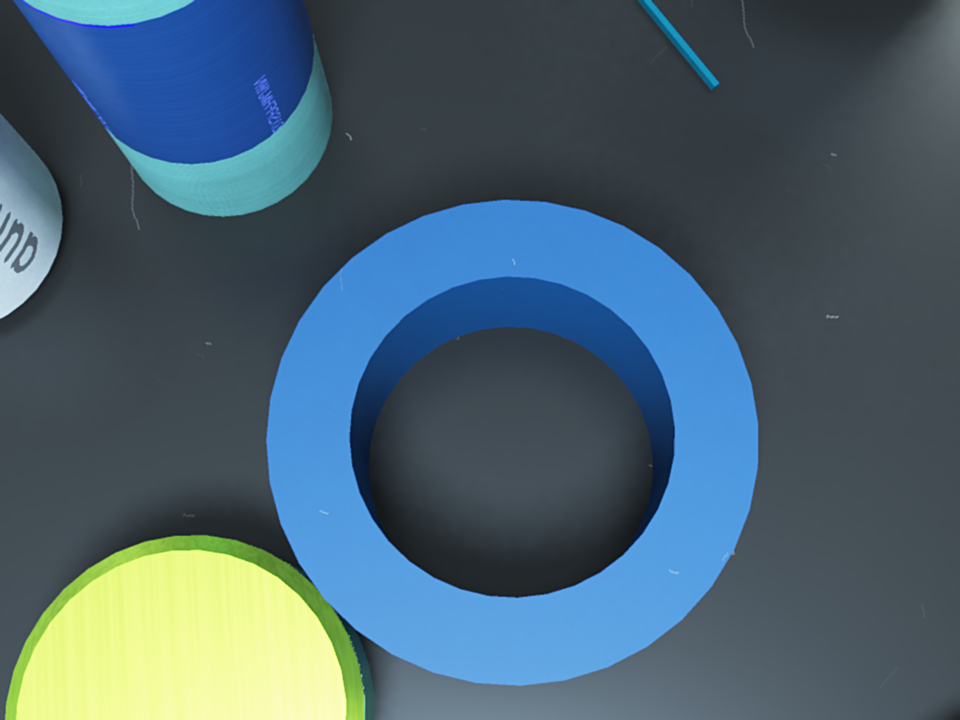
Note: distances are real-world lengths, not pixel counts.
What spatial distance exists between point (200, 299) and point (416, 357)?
0.206ft

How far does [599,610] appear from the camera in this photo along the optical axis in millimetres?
310

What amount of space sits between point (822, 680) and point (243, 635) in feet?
0.48

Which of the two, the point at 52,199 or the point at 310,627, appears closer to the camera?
the point at 310,627

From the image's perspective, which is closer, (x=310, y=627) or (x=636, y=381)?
(x=310, y=627)

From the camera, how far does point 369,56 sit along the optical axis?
15.50 inches

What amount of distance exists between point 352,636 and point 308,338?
7.4cm

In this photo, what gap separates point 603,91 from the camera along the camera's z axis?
39.0 cm

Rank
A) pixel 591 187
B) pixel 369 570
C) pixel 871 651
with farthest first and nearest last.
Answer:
pixel 591 187
pixel 871 651
pixel 369 570

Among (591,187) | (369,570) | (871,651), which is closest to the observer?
(369,570)

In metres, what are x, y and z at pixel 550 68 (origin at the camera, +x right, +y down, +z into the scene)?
(0.020, -0.083, 0.392)

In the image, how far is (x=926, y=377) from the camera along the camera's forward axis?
0.37 m

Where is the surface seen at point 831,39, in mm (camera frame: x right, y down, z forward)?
(101, -92, 393)

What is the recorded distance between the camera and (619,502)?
0.36 meters

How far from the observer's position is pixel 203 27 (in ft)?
0.93

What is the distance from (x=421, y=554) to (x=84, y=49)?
0.15m

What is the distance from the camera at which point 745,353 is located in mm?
372

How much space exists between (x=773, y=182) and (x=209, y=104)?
0.16 meters

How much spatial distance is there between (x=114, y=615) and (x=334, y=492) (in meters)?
0.06

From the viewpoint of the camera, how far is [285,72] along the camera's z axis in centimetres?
32.8

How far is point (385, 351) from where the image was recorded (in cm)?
33.5

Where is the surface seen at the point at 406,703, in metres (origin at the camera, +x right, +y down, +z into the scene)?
(-0.019, 0.088, 0.353)

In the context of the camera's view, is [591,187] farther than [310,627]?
Yes
